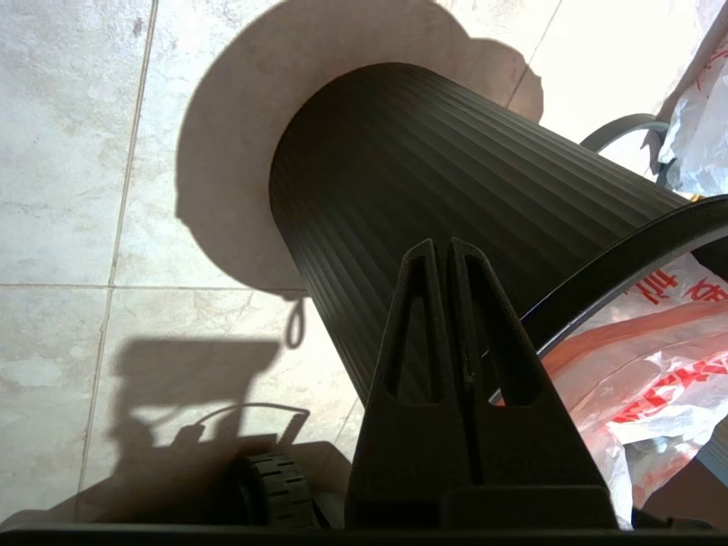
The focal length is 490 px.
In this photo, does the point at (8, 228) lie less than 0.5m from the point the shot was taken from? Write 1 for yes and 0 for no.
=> 1
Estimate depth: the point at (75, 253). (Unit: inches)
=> 14.4in
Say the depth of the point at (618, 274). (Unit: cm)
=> 17.5cm
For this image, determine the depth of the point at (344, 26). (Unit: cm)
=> 35.0cm
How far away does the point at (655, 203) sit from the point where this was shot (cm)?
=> 19.9cm
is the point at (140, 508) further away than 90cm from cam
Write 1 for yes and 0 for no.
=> 0
